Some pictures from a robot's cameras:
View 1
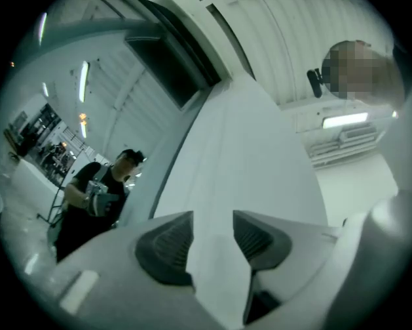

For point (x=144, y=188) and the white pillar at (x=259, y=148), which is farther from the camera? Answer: It would be point (x=144, y=188).
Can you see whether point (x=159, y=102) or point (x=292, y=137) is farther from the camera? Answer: point (x=159, y=102)
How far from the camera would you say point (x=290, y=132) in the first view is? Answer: Somewhere near 0.164 m.
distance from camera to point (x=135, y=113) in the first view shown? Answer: Depth: 1.763 m.
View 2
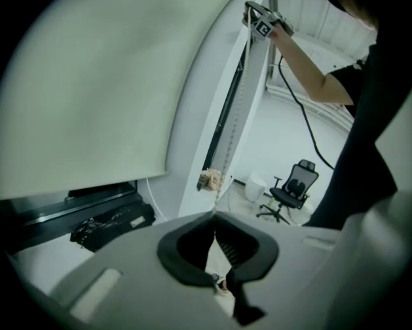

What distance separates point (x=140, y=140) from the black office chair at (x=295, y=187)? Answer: They're about 1.975 m apart.
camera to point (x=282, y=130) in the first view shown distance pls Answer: Approximately 0.178 m.
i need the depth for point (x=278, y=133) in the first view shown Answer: Depth: 0.179 m.
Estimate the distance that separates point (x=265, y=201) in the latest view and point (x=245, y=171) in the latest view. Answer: approx 0.861 m
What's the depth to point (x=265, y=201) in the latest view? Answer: Close to 1.894 m.
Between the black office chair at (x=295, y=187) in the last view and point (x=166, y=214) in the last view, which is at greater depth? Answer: That would be the black office chair at (x=295, y=187) in the last view.
